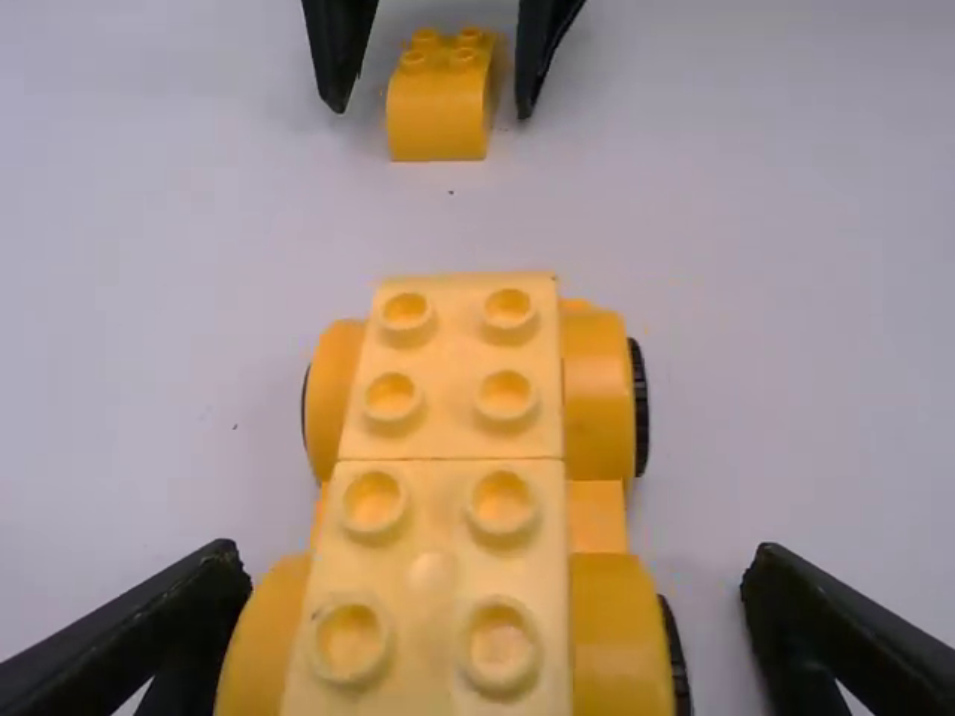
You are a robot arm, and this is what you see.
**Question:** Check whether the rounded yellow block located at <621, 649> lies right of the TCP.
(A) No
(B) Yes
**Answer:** (B)

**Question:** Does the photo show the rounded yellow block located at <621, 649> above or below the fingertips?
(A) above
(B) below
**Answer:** (B)

